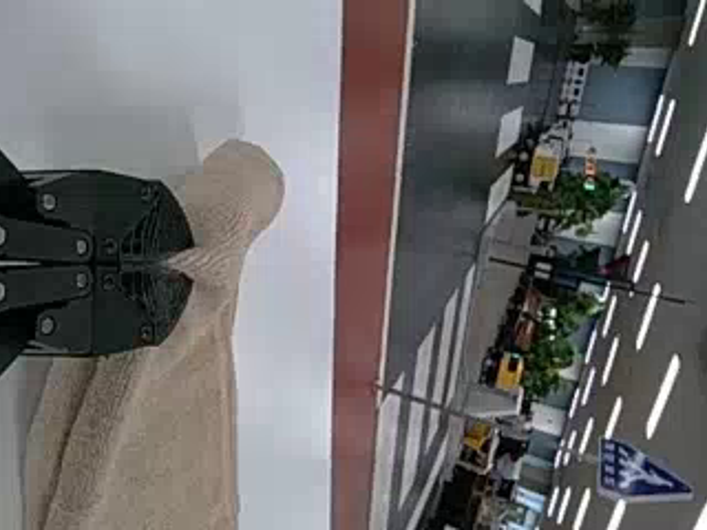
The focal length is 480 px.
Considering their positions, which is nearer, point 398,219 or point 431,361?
point 398,219

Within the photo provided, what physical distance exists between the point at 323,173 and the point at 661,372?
767.2cm

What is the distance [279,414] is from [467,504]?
9265 millimetres

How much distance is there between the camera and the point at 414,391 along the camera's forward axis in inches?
192.90

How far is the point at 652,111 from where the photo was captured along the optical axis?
42.104 feet

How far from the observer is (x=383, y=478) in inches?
178.05

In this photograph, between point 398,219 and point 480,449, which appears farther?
point 480,449

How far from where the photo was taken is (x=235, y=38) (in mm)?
339

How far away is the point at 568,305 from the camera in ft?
42.851

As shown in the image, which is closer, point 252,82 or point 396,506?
point 252,82

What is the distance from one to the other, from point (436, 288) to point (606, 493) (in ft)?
8.035

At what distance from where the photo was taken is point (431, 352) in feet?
17.411

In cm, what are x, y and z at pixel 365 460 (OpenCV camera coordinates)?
(9.9, 160.1, 391.3)

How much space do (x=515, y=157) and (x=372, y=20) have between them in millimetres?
6726

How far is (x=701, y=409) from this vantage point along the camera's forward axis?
192.37 inches

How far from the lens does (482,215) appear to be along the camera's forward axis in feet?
21.565

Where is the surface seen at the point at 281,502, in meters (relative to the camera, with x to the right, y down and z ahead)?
(-0.086, 0.285, 0.571)

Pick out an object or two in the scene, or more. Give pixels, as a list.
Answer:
- towel [160,431]
